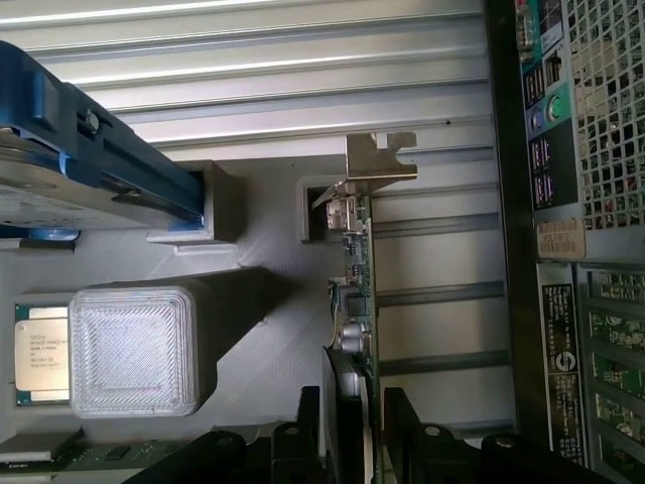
> I'm trying to tell which is farther from the camera, the point at (521,171) or the point at (102,315).
[A] the point at (521,171)
[B] the point at (102,315)
[A]
> Which is closer: the point at (357,328), the point at (481,175)?
[A] the point at (357,328)
[B] the point at (481,175)
[A]
> Estimate the distance between the camera and the point at (632,333).
[A] 377 millimeters
[B] 175 millimeters
[C] 809 millimeters
[B]
> I'm wondering how far the point at (264,249) is from the point at (632,333).
[A] 182 millimeters
[B] 106 millimeters
[A]
> How far do you reckon the point at (102,315) is from the point at (357,328)?
[A] 162 millimeters
[B] 86 millimeters
[C] 573 millimeters
[D] 305 millimeters
[B]
> Checking: how far is the point at (264,249) from my camera right now?
[A] 55 millimeters
[B] 224 millimeters
[C] 449 millimeters
[D] 111 millimeters
[B]
> What's the camera depth reading for the point at (51,200)?
[A] 93 millimeters
[B] 136 millimeters
[C] 198 millimeters
[D] 290 millimeters
[B]
